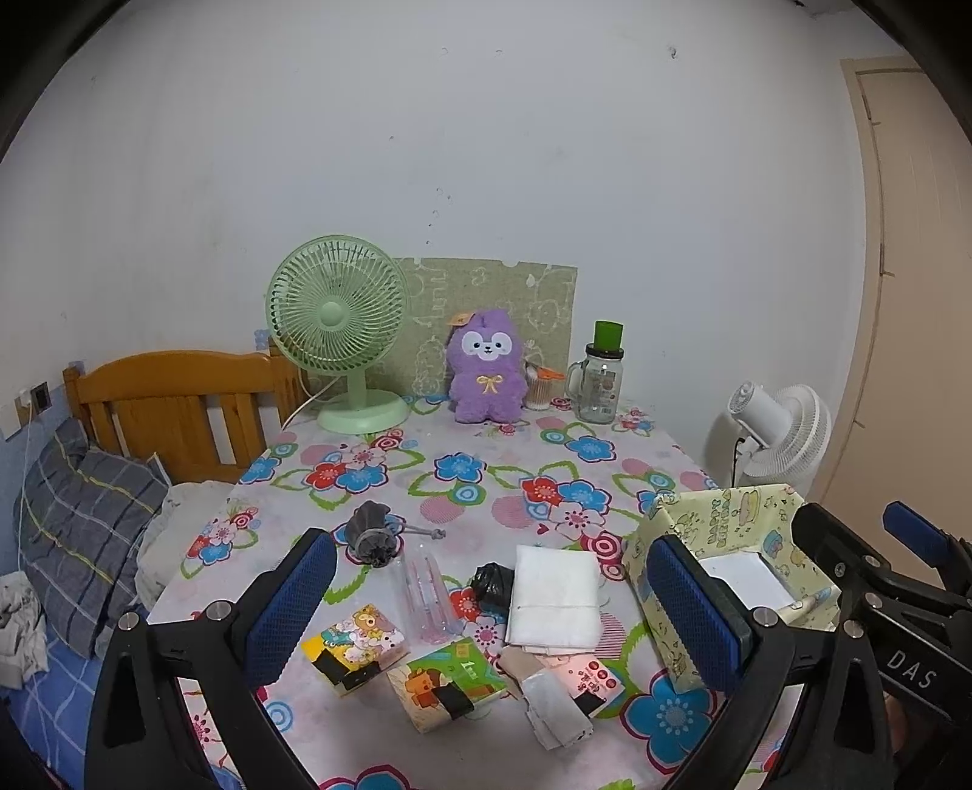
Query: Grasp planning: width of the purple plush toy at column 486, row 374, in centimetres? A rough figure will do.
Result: 13
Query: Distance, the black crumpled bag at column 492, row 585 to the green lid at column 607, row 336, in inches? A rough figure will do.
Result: 20
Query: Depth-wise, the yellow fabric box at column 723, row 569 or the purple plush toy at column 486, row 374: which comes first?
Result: yellow fabric box
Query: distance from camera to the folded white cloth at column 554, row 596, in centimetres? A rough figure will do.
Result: 27
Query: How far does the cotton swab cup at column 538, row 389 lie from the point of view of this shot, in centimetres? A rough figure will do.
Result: 72
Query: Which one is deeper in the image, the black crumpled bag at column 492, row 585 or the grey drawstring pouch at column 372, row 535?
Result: grey drawstring pouch
